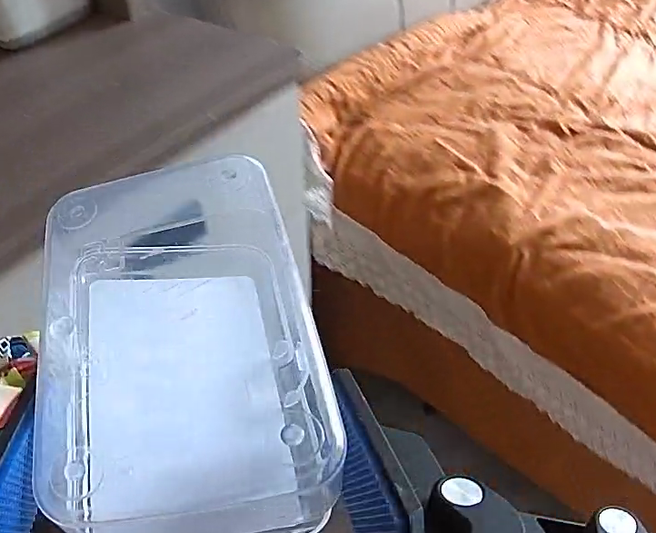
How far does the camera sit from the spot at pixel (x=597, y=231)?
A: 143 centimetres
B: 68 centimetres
B
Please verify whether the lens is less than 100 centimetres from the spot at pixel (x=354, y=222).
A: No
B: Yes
B
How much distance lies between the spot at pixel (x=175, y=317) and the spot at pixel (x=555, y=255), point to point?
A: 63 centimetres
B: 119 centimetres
A
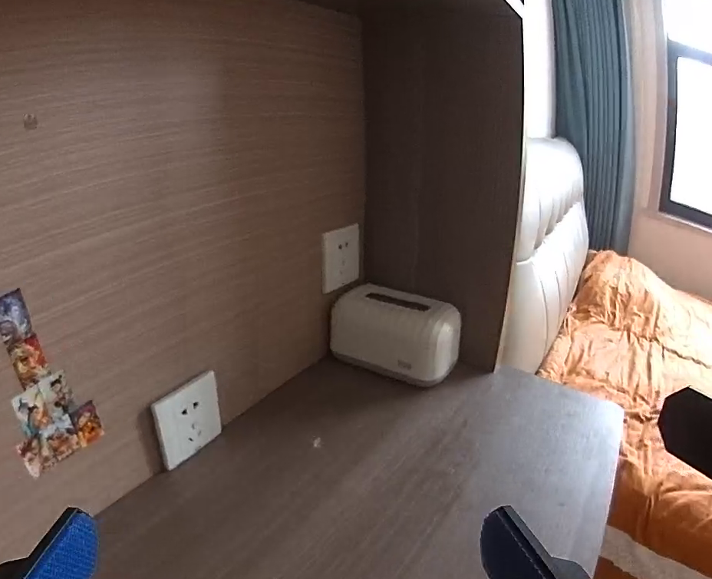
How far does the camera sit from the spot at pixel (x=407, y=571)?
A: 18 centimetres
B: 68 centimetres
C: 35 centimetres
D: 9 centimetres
C
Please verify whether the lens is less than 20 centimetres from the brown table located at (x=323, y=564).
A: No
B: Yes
A
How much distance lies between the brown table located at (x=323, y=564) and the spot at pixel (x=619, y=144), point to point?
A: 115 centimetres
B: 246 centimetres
B
